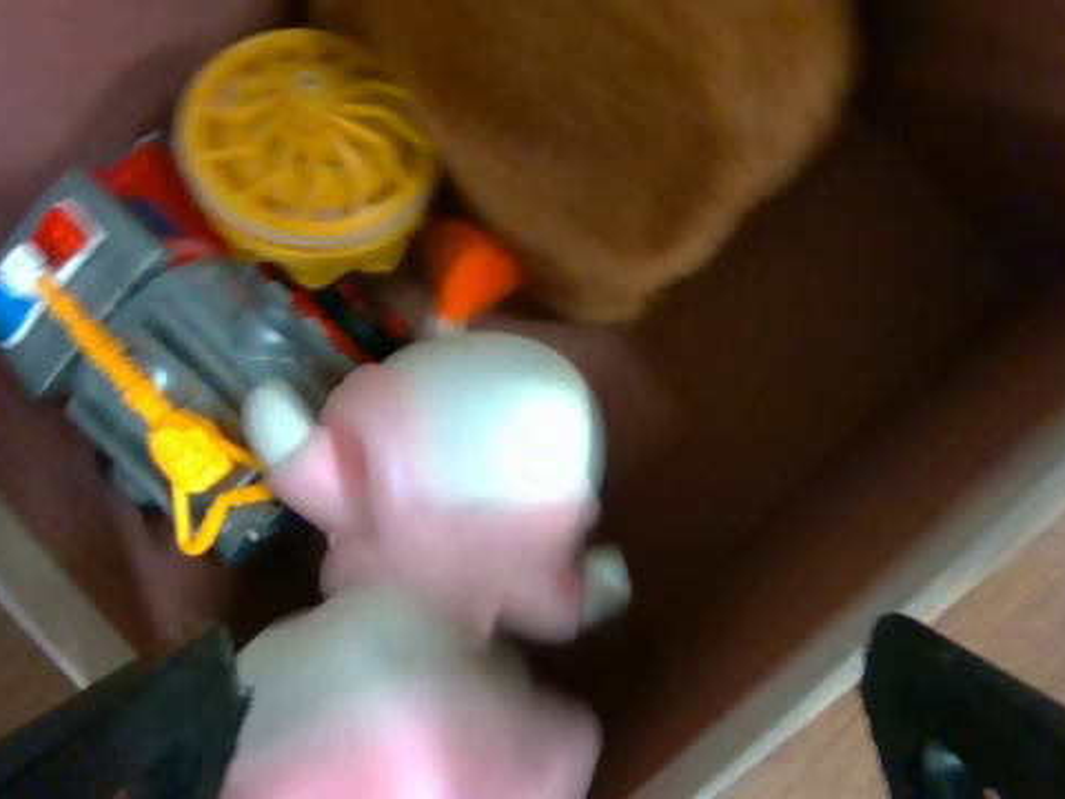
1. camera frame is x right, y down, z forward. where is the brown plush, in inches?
(0.5, -2.1, 5.1)
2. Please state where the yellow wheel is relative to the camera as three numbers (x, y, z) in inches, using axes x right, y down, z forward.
(-2.1, -2.0, 5.9)
